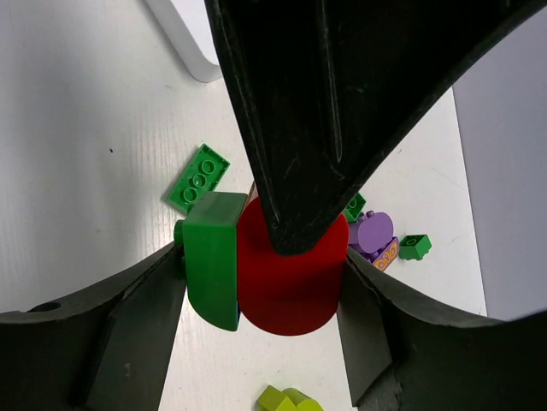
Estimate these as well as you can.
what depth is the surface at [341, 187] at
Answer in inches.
Somewhere near 3.8 in.
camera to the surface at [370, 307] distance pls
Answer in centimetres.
It's about 8.9 cm away.
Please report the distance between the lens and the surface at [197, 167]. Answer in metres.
Somewhere near 0.311 m.
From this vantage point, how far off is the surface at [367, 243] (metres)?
Estimated at 0.382 m.
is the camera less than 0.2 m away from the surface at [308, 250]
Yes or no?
yes
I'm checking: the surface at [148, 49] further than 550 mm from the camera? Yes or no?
no
